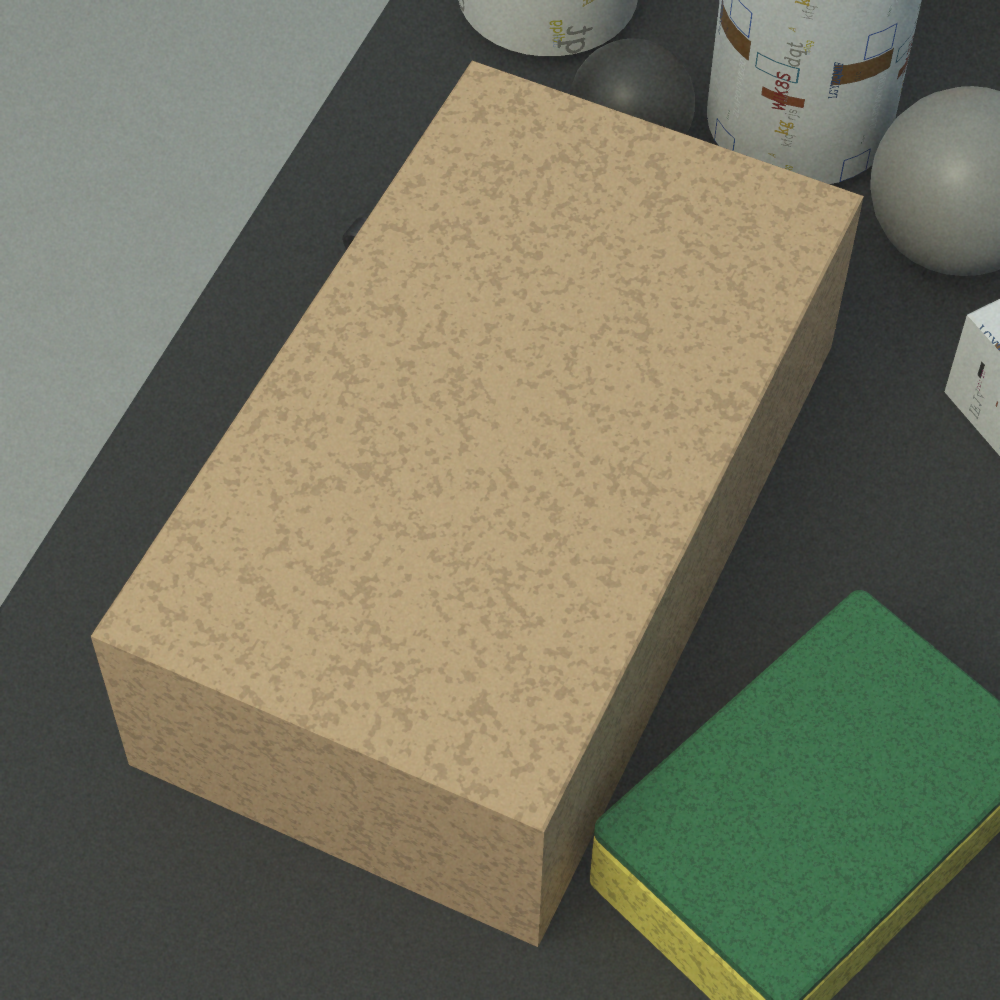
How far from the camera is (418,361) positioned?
22.70 inches

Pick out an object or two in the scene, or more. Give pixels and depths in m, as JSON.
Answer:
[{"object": "box", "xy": [483, 496], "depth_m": 0.553}]

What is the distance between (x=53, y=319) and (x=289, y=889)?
4.133ft

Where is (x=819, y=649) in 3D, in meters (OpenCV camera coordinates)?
(0.083, 0.039, 0.570)

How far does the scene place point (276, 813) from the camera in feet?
1.865

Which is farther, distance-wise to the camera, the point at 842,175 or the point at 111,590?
the point at 842,175

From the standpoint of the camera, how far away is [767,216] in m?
0.605

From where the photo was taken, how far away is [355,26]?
195.1 cm

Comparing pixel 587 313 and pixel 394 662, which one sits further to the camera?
pixel 587 313

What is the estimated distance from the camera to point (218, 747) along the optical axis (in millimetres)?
551

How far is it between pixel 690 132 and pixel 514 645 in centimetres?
24.9

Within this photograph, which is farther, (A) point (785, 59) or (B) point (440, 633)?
(A) point (785, 59)

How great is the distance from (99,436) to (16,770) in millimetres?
1138

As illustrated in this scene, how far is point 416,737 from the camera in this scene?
1.693 feet

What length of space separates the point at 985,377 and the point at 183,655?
0.821ft

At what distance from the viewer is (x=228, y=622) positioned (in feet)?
1.748

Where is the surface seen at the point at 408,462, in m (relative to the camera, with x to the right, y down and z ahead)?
(-0.023, -0.009, 0.559)

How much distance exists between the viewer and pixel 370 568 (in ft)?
1.776
